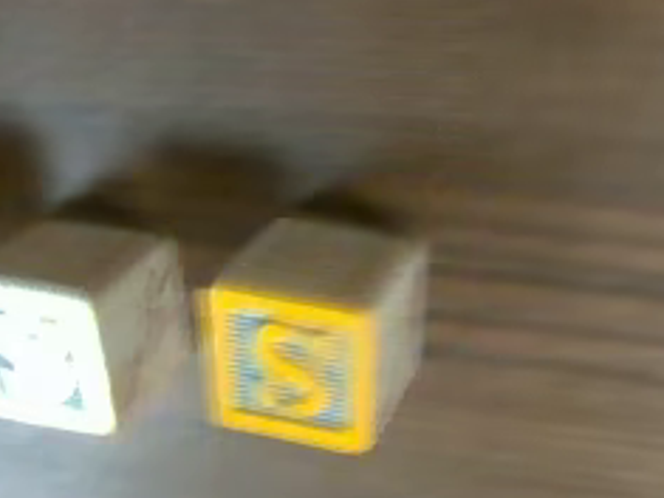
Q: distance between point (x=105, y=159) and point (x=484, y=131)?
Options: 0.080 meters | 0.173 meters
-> 0.080 meters
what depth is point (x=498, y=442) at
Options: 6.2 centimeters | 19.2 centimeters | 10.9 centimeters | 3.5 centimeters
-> 19.2 centimeters
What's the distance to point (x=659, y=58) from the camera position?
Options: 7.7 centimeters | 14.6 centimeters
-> 14.6 centimeters
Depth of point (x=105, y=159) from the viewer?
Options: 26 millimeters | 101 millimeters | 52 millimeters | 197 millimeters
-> 197 millimeters
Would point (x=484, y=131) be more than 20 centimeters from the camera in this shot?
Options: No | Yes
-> No
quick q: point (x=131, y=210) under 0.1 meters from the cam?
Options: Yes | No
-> No
